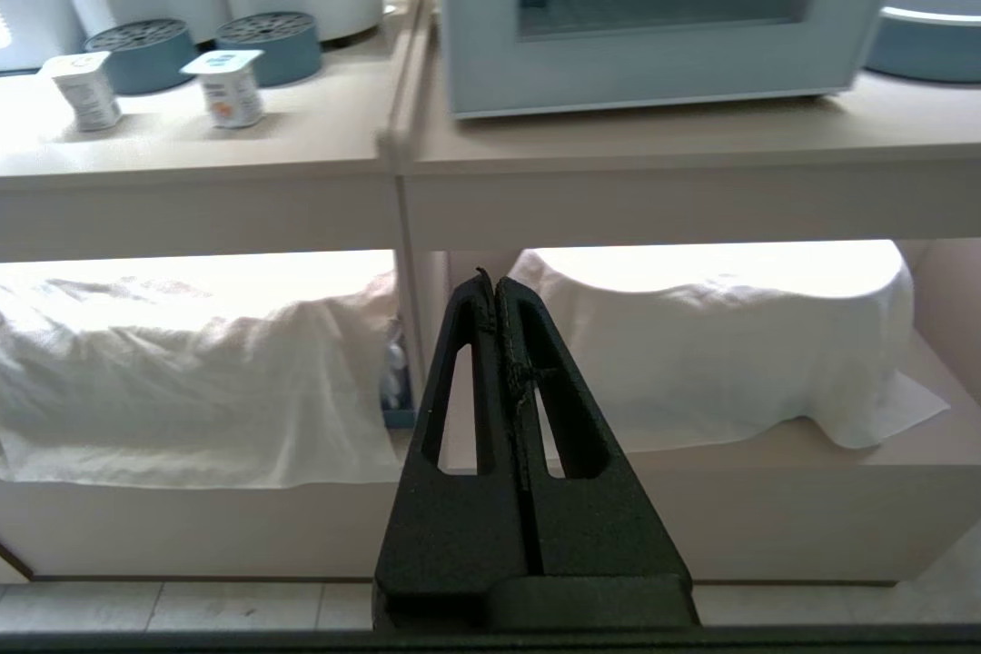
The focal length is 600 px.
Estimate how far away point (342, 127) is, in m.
0.589
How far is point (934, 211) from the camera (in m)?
0.553
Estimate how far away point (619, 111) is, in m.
0.582
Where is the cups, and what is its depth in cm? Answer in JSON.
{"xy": [230, 87], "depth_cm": 57.7}
